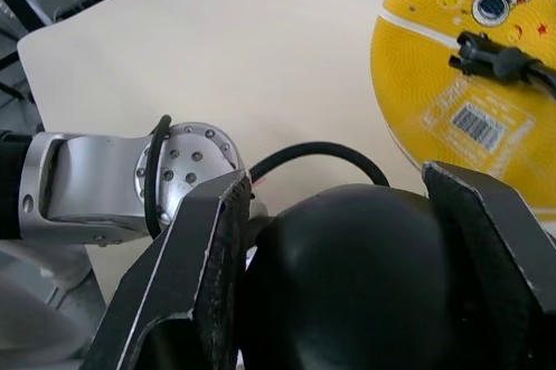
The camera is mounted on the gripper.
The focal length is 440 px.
The object referred to as the barcode label near (471, 119) is roughly 2 centimetres long.
